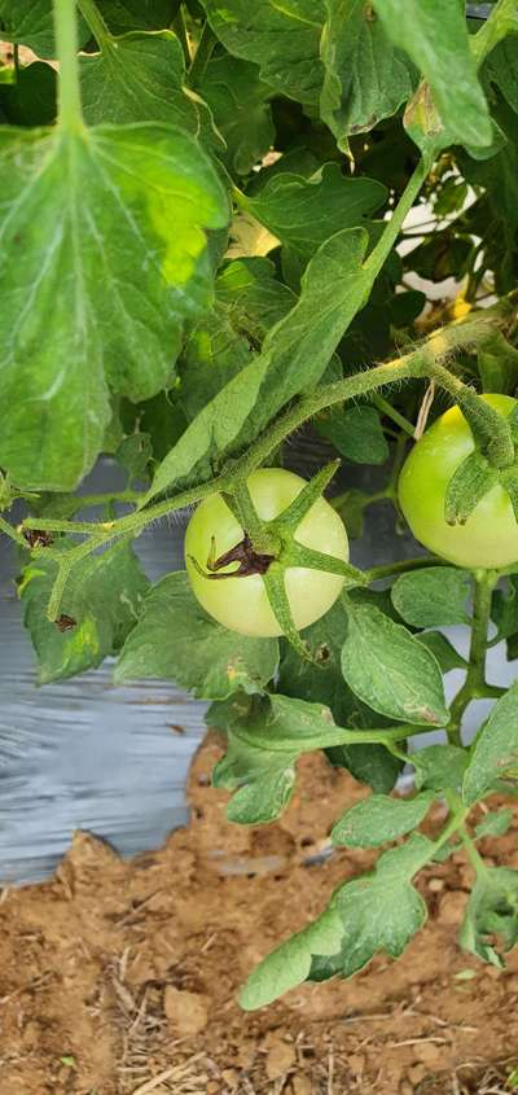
<question>Range to the dark lesion on tomato at (236,556)? Tell me briefly.</question>
<answer>Roughly 572 mm.</answer>
<question>does the point at (437,29) sit closer to the lens than the tomato leaf at (279,360) does</question>
<answer>Yes.</answer>
<question>depth of the unripe tomato at (250,588)
Tell me briefly.</question>
<answer>599 mm or so.</answer>
